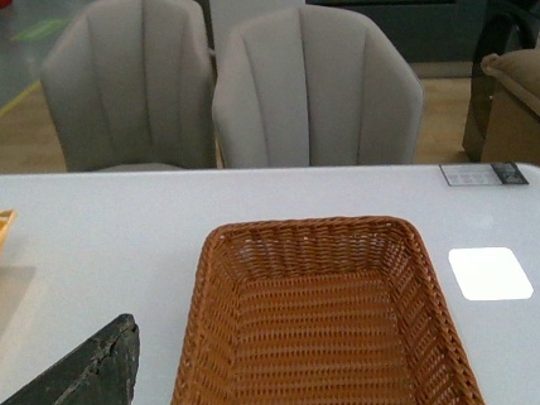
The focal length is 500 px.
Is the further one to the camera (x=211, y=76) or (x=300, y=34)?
(x=211, y=76)

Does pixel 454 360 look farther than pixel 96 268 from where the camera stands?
No

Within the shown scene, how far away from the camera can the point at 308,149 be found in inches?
46.79

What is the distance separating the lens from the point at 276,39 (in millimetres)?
1094

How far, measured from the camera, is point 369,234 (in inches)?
23.36

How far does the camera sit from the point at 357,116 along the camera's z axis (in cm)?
112.8

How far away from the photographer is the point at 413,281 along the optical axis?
0.527m

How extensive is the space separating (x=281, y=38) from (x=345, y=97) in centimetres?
18.7

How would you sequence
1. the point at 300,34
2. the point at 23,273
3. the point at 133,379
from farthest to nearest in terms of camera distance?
the point at 300,34 → the point at 23,273 → the point at 133,379

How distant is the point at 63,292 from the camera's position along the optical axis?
626 mm

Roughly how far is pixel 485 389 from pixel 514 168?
19.65 inches

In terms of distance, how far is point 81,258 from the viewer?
0.682 meters

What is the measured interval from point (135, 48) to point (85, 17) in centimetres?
15.1

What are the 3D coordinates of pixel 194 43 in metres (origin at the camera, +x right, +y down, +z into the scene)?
(-0.182, -0.389, 1.256)

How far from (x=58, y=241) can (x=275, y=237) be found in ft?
1.063

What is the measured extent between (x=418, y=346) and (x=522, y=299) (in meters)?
0.177

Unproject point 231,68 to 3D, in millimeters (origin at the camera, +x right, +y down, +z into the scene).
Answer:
(-79, -280, 1069)

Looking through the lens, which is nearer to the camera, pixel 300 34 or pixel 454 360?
pixel 454 360

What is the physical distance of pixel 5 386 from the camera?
510mm

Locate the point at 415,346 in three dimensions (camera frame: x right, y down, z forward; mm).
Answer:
(144, 142, 483)

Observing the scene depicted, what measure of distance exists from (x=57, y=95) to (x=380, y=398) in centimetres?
123.6

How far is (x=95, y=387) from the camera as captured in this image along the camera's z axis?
0.082 m

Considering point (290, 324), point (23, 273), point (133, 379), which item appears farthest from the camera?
point (23, 273)
